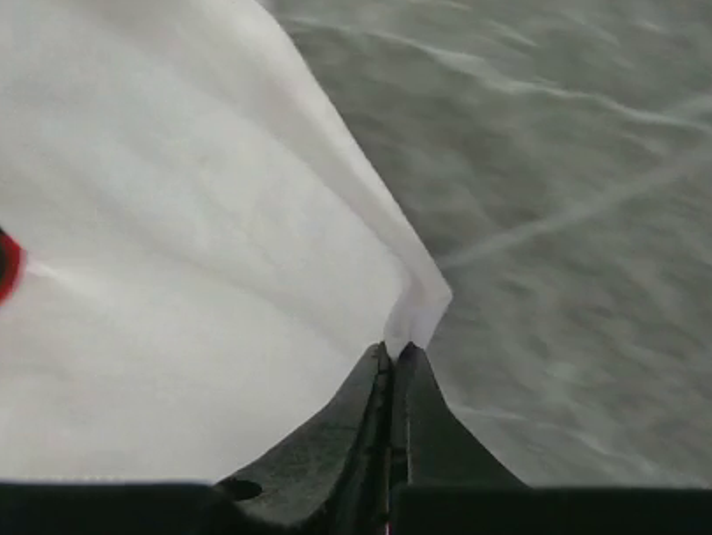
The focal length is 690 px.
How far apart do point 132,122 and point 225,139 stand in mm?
35

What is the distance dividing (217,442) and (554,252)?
16.0 cm

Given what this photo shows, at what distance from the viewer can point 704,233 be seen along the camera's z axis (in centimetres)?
29.2

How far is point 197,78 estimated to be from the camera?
10.42 inches

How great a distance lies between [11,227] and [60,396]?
2.73 inches

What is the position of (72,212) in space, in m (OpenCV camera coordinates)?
(-0.110, -0.022, 0.281)

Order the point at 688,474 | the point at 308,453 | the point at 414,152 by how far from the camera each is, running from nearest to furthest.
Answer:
the point at 308,453
the point at 414,152
the point at 688,474

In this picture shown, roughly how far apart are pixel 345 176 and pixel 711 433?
217mm

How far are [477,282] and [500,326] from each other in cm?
2.3

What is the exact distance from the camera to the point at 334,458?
0.086m

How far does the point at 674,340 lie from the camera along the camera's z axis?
30.6cm

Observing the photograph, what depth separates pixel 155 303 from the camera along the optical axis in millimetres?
284

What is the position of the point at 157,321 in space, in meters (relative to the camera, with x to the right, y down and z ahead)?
(-0.079, 0.021, 0.284)

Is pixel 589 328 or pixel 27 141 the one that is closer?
pixel 27 141

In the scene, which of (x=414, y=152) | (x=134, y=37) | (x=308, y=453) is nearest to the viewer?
(x=308, y=453)

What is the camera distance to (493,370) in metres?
0.308

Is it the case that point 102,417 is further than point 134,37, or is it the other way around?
point 102,417

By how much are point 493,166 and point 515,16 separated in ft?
0.193

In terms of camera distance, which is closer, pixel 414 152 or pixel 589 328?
pixel 414 152

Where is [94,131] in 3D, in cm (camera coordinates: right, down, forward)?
(-9.8, -5.1, 27.1)

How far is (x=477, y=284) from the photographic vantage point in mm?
297

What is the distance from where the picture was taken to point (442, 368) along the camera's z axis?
30.8cm

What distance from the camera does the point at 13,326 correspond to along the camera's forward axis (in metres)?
0.291
